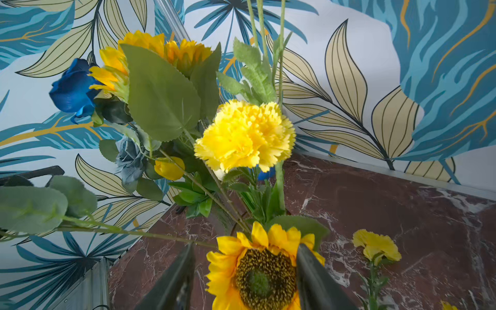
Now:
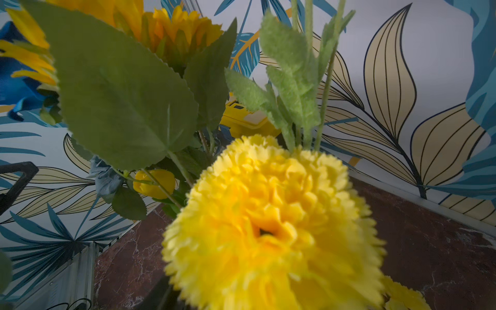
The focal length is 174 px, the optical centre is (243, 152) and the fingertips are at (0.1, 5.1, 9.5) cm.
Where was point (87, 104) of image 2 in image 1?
[140, 97]
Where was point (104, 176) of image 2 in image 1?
[131, 166]
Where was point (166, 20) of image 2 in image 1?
[176, 47]
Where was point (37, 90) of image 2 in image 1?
[94, 99]
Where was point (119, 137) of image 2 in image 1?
[155, 118]
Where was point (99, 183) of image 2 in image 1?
[124, 174]
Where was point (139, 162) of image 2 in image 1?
[165, 136]
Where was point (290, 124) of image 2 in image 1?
[259, 101]
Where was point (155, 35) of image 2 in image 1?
[169, 57]
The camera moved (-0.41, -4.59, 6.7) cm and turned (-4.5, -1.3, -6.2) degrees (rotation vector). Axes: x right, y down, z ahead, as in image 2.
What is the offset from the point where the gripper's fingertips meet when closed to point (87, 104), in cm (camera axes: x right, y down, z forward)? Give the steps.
Same point in image 1: (140, 97)
Lens distortion: small
Without the rotation = (140, 97) rotated by (4.5, 1.3, 6.2) degrees = (150, 71)
Shift in x = 150 - 87 = 63 px
Pixels from centre = 150 - 243 = -93 px
Depth = (focal length * move right - pixels from centre * move ahead) / shift = (174 * (-0.41) - (-93) * 6.7) / 63 = (-71.34 - (-623.1)) / 63 = 551.76 / 63 = 8.8 cm
Right of the camera = (x - centre x) * depth / focal length = (87 - 243) * 8.8 / 174 = -7.9 cm
Down from the camera = (y - centre y) * depth / focal length = (104 - 152) * 8.8 / 174 = -2.4 cm
From the fingertips = (right, down, depth) - fingertips = (-7.9, -2.4, 8.8) - (0.1, 5.1, 9.5) = (-8.0, -7.5, -0.7) cm
Would the fingertips close on that exact spot? no
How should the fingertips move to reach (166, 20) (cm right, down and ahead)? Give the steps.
Same point in image 1: (176, 47)
Lens distortion: small
Without the rotation = (176, 47) rotated by (4.5, 1.3, 6.2) degrees = (190, 21)
Shift in x = 190 - 166 = 24 px
Pixels from centre = 190 - 243 = -53 px
Depth = (focal length * move right - pixels from centre * move ahead) / shift = (174 * (-0.41) - (-53) * 6.7) / 24 = (-71.34 - (-355.1)) / 24 = 283.76 / 24 = 11.8 cm
Right of the camera ~ -5.2 cm
Down from the camera ~ -8.4 cm
From the fingertips = (right, down, depth) - fingertips = (-5.2, -8.4, 11.8) - (0.1, 5.1, 9.5) = (-5.3, -13.5, 2.3) cm
Would the fingertips close on that exact spot? no
